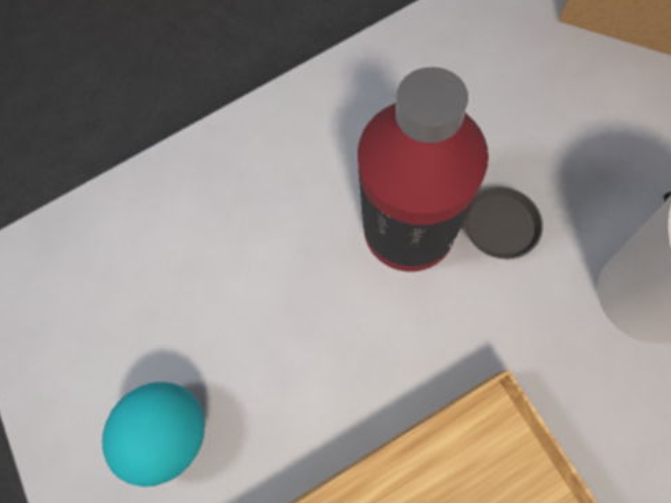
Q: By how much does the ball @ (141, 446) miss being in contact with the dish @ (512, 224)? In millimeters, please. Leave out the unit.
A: 206
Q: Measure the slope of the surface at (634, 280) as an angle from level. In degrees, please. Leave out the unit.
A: 83
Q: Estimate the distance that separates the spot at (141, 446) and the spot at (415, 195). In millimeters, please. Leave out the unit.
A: 197
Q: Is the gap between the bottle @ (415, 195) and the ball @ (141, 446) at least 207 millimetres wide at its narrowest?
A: No
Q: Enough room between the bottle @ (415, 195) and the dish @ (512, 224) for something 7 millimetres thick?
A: No
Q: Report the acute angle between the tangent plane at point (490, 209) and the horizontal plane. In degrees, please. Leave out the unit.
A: 0
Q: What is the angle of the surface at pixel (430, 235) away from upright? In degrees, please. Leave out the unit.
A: 0
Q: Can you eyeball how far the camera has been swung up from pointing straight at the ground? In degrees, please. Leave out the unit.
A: 18
